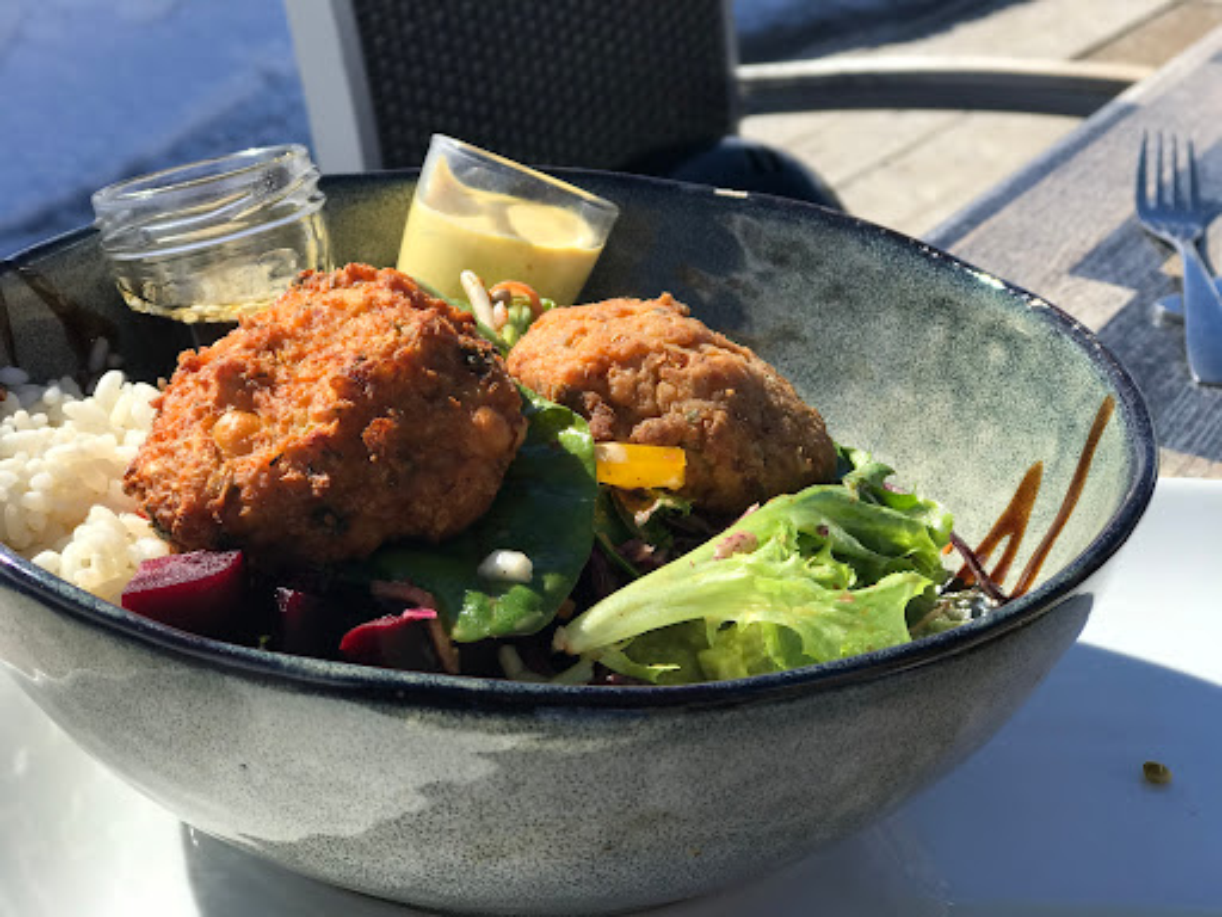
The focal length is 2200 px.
Prompt: Tell me the distance from the camera to the yellow bell pepper piece. Give it in cm. Format: JSON
Response: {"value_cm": 41.8}

Prompt: From where this photo was taken, how far away is the glass jar? Give it in cm. Format: JSON
Response: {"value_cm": 47.9}

Prompt: The beetroot slice @ <192, 591> — depth? Give it in cm. Format: JSON
Response: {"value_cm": 36.4}

Prompt: From the image, estimate how long the crispy golden crust @ <330, 423> really is. Give it in cm. Format: JSON
Response: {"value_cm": 7.0}

Prompt: From this photo, how wide is the glass jar? Give it in cm. Format: JSON
Response: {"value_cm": 4.8}

Prompt: How far is the salad greens @ <781, 588> from where the picture was taken? Give it in cm. Format: JSON
Response: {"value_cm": 38.3}

